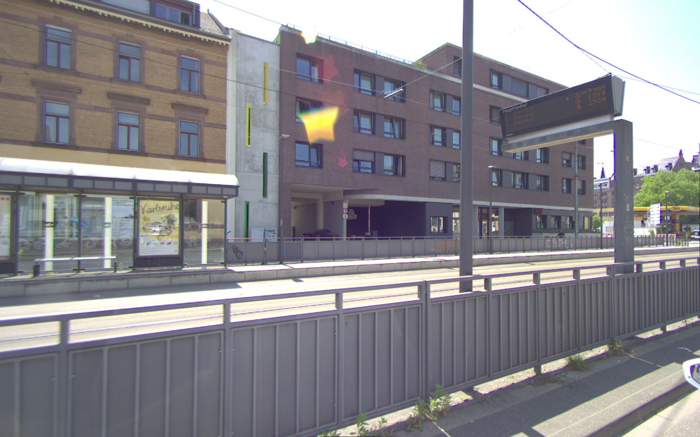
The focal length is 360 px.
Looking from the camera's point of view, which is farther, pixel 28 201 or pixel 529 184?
pixel 529 184

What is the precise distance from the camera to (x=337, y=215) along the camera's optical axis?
96.7 ft

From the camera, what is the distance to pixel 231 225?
22279mm

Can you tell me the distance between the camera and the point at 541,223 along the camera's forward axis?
130ft

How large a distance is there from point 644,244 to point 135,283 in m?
36.7

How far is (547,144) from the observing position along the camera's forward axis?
17.6ft

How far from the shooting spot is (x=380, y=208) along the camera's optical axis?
35893mm

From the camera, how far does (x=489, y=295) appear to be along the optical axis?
23.0ft

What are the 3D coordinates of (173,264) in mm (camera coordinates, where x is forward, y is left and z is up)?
(11821, 5888, -1384)

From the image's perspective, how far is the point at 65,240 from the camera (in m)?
18.0

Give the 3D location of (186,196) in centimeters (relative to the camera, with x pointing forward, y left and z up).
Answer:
(1214, 561, 82)

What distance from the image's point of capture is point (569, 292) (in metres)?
3.71

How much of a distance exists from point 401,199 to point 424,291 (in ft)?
79.8

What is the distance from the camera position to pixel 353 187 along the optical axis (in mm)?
27764

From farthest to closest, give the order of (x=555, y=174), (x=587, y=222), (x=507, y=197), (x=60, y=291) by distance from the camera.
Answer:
1. (x=587, y=222)
2. (x=555, y=174)
3. (x=507, y=197)
4. (x=60, y=291)

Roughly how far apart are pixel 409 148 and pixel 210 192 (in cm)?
2127

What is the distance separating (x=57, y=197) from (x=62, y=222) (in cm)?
470

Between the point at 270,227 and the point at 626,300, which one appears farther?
the point at 270,227

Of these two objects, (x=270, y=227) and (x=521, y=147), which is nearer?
(x=521, y=147)

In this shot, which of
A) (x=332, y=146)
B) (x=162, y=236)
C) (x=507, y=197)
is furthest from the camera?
(x=507, y=197)

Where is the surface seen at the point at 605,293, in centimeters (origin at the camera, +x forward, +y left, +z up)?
(410, -288, -79)

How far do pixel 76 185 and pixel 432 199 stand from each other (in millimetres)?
25822

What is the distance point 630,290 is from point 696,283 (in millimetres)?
2174
